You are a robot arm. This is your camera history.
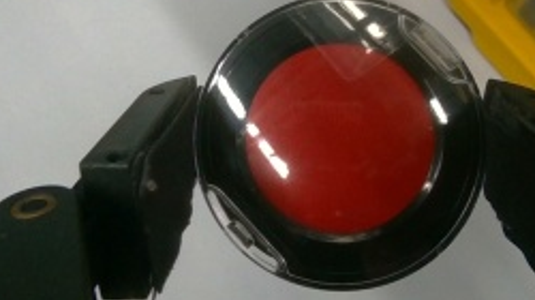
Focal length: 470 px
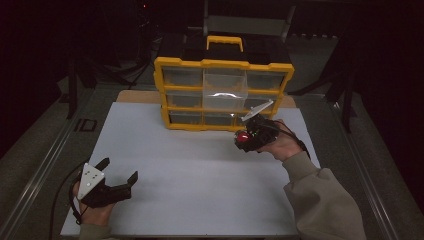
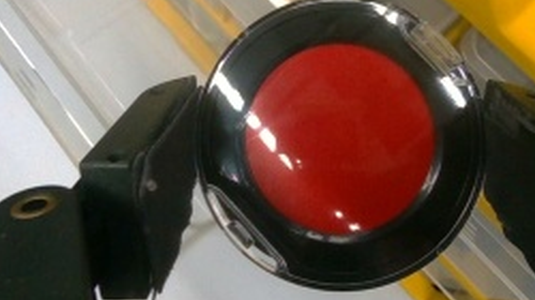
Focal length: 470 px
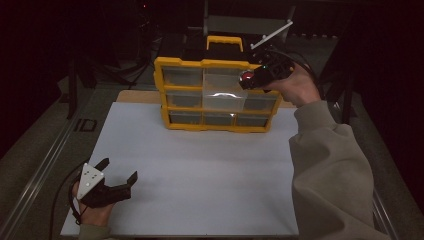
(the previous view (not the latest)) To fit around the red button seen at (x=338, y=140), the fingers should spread 0.04 m.
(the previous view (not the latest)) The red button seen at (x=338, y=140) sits 0.09 m from the camera.
